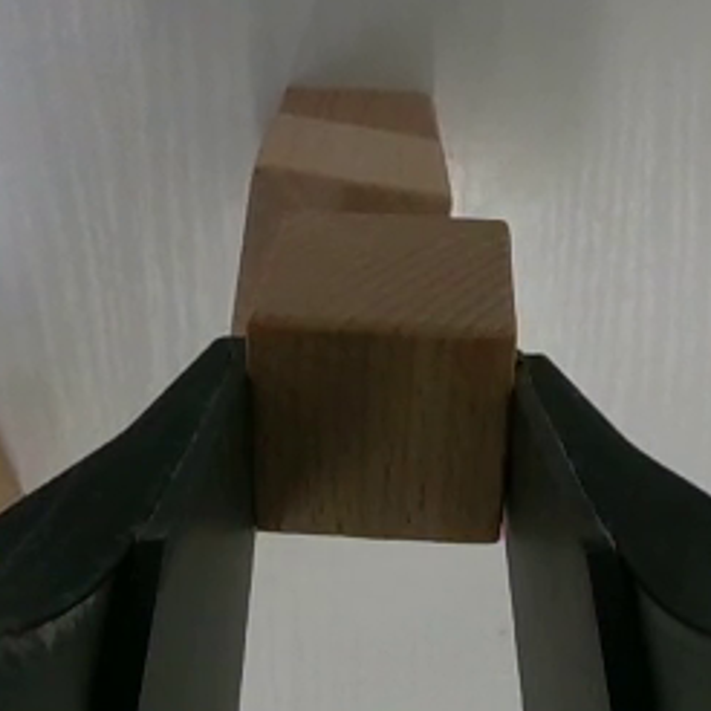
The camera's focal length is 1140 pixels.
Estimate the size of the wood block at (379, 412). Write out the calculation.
True size ≈ 4.0 cm
Edge pixels: (375, 535), (386, 217)
Size in the image = sqrt((386 - 375)^2 + (535 - 217)^2) = 318 px
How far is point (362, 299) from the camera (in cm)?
13.1
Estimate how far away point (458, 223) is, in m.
0.15
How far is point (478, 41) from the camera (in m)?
0.22
